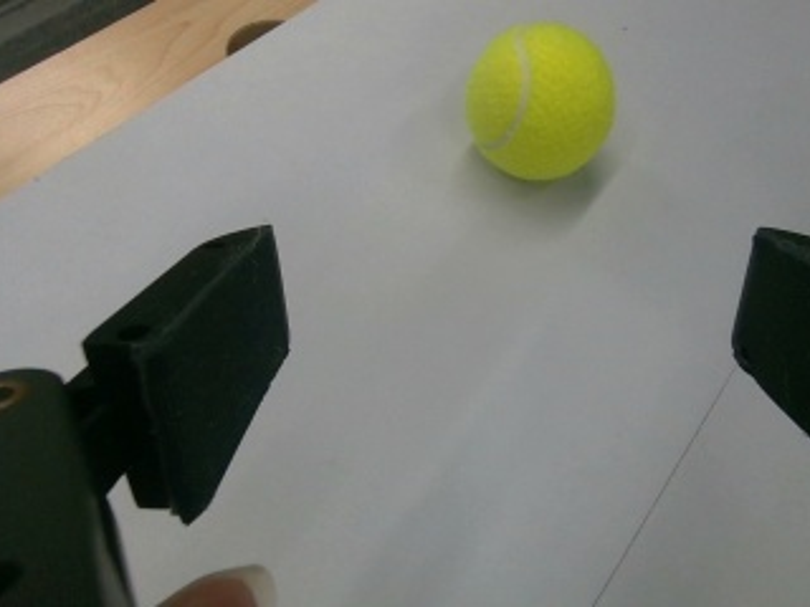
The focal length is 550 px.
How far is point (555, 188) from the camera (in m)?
0.268
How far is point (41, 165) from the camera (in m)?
0.285
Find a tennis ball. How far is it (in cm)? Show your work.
Pixel: (540, 82)
Opposite edges: (467, 102), (613, 102)
Apparent size = 613 - 467 = 146 px
Actual size ~ 6.2 cm
Distance from the camera = focal length * actual size / apparent size = 550 * 6.2 / 146 = 23.4 cm
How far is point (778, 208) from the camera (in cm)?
27.0
